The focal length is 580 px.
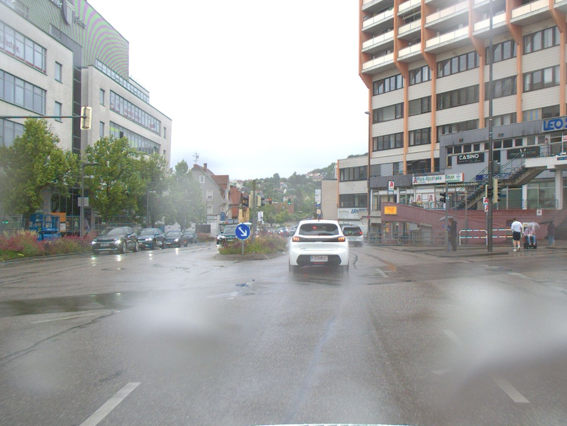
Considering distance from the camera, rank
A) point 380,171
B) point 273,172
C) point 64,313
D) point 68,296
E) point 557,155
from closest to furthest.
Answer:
point 64,313 → point 68,296 → point 273,172 → point 557,155 → point 380,171

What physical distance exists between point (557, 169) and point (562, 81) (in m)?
16.1

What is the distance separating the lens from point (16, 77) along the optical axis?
47.4m

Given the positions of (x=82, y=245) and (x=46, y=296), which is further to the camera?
(x=82, y=245)

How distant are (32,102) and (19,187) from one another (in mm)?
16087

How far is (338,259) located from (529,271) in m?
5.44

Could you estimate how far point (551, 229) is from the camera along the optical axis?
36.6 metres

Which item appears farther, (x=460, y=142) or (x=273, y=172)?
(x=460, y=142)

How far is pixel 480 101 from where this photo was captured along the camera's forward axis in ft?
207

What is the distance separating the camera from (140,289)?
507 inches

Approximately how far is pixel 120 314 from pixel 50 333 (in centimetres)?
165

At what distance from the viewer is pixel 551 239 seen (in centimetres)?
3686

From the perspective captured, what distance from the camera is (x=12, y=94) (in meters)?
46.9

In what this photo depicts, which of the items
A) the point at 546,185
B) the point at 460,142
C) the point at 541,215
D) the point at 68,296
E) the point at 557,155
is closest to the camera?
the point at 68,296

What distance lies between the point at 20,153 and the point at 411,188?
134ft

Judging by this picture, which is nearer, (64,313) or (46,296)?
(64,313)

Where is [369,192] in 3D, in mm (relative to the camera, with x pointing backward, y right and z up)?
(-71515, 10737, 2460)

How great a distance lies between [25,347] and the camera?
7146 millimetres

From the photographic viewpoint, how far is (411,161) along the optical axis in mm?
73230

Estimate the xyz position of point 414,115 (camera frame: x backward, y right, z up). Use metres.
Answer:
(-73.08, 16.67, 11.85)

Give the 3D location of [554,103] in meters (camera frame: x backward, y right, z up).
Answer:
(-55.59, 26.63, 10.25)

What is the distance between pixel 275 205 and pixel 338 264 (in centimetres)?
771

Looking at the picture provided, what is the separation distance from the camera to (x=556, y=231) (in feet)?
120
